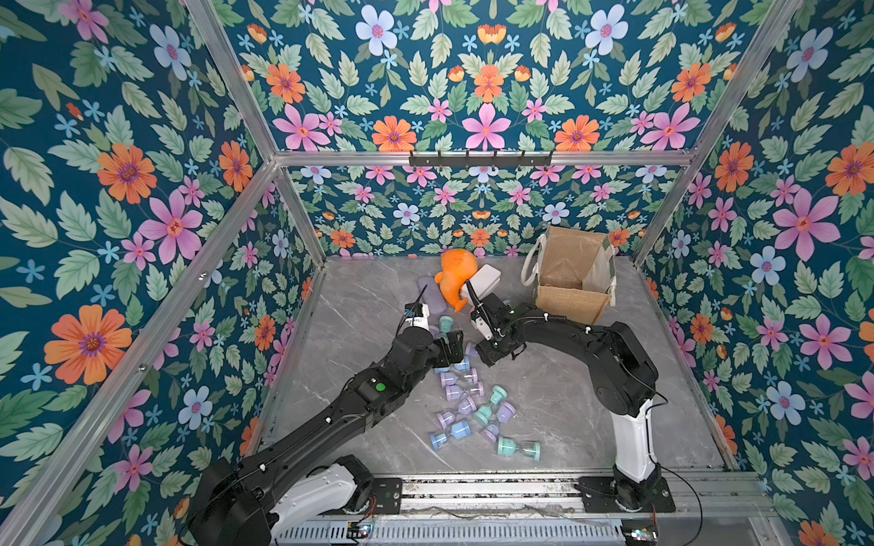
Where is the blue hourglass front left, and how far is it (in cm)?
(436, 439), 80.0 cm
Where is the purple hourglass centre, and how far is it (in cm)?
(446, 418), 83.4 cm
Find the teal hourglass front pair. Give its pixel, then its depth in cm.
(505, 446), 78.9 cm
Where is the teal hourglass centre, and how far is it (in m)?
(499, 393), 0.883 m
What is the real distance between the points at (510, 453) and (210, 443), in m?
0.688
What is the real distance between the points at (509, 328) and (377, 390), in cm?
29.8
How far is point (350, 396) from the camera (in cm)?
53.9
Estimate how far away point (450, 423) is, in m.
0.842
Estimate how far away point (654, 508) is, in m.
0.734
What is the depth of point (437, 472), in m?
0.803
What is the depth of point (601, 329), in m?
0.574
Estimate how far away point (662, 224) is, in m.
1.118
